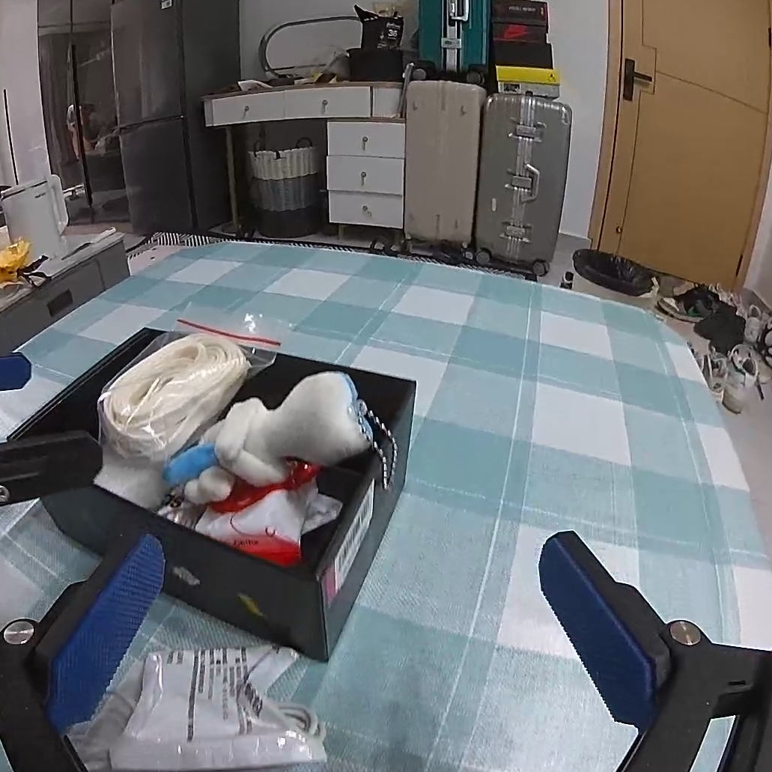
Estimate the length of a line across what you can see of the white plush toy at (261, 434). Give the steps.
Physical size ≈ 3.9 cm
Edge pixels: (248, 399), (279, 482)
Size in the image = √((279 − 248)² + (482 − 399)²) = 89 px
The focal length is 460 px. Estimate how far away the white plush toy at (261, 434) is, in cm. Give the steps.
Depth = focal length × physical size / size in the image = 460 × 3.9 / 89 = 20.2 cm
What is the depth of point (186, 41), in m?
1.58
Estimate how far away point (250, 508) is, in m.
0.19
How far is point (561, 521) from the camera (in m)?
0.24
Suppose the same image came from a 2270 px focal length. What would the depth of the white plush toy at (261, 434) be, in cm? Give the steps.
Depth = focal length × physical size / size in the image = 2270 × 3.9 / 89 = 99.5 cm
